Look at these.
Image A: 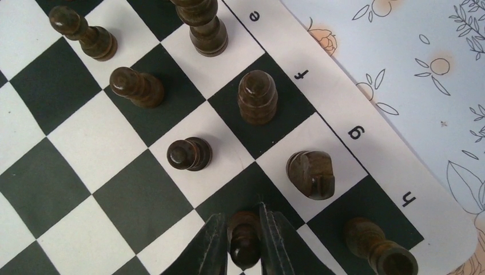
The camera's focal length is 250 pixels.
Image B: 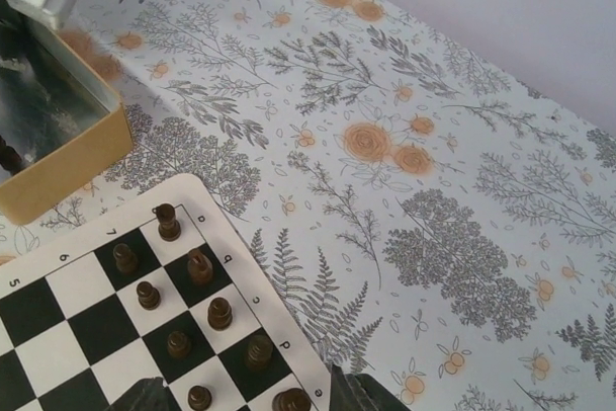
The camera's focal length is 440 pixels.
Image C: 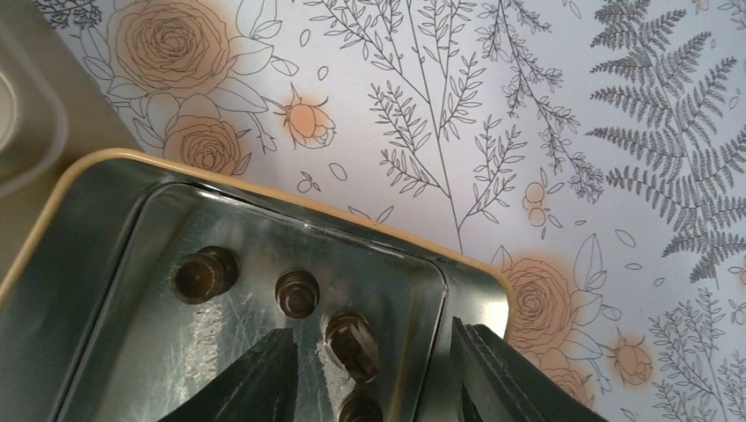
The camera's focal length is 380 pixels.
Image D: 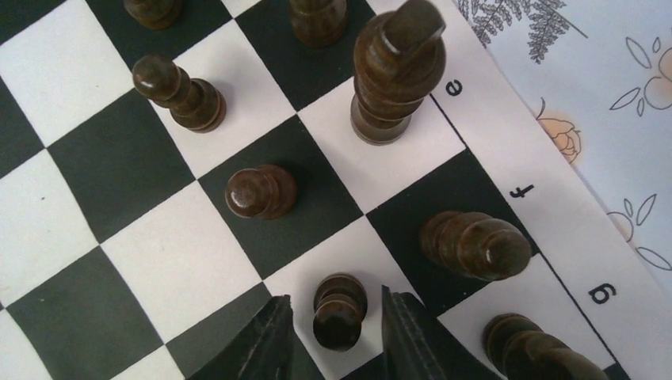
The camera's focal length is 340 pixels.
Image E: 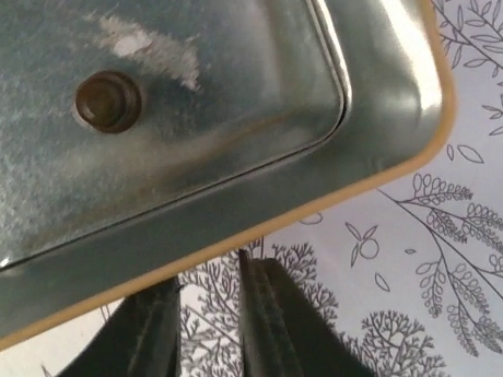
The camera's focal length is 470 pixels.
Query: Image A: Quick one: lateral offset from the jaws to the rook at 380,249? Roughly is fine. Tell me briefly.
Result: Estimate: 5 cm to the right.
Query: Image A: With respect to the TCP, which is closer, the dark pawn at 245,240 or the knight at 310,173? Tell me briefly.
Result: closer: the dark pawn
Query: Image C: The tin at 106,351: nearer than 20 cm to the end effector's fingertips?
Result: Yep.
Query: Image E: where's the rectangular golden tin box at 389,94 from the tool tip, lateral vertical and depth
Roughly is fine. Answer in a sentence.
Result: I'd say 4 cm to the right, 2 cm up and 5 cm forward.
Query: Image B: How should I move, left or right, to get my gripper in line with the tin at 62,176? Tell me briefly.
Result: Easy: left.
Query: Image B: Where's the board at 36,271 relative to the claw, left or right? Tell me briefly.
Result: Hmm, left.
